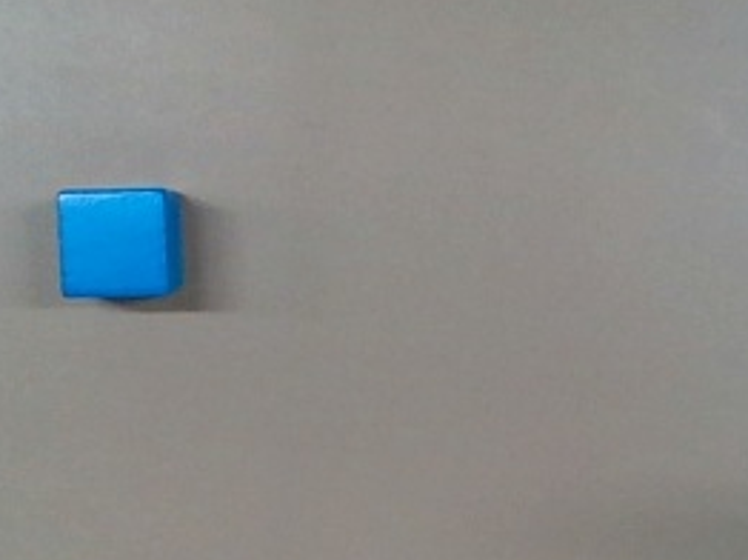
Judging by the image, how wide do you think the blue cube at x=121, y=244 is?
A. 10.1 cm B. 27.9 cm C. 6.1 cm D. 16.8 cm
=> C
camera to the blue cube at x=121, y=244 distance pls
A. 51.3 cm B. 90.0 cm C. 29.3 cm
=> A
